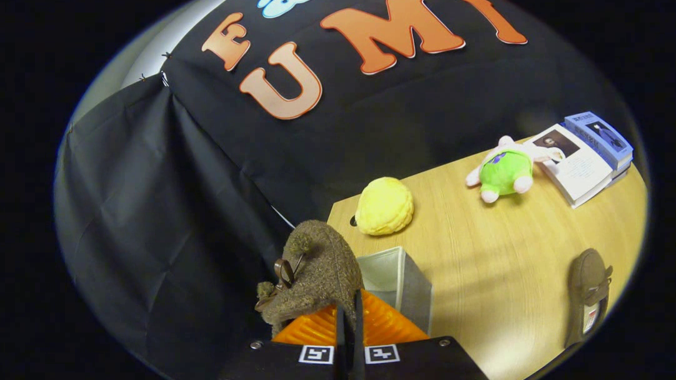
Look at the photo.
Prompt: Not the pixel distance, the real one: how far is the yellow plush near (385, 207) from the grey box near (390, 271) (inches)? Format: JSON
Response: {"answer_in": 9}

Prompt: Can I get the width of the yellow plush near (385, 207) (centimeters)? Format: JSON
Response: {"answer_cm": 14}

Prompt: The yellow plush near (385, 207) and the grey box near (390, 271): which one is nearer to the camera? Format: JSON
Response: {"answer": "grey box"}

